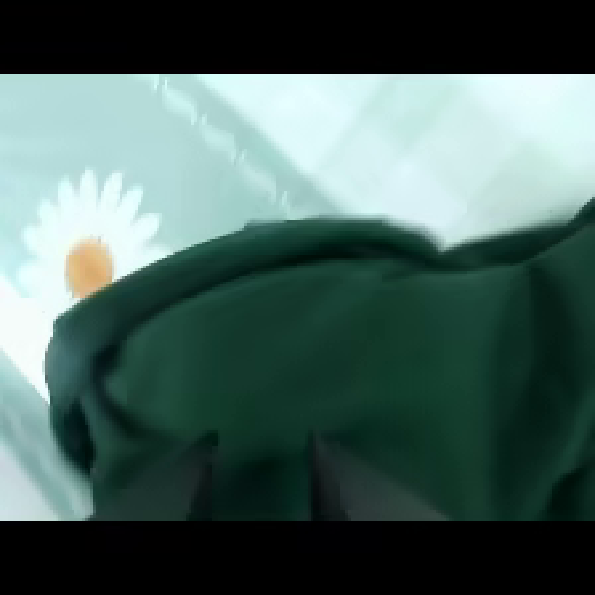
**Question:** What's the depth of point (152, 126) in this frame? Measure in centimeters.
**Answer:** 37.4 centimetres

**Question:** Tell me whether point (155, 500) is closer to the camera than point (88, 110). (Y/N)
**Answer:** Y

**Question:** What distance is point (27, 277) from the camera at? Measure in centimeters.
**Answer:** 40.0 centimetres

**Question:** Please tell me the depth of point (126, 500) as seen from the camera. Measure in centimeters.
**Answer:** 13.8 centimetres

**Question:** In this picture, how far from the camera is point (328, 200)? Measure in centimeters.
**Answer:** 33.0 centimetres

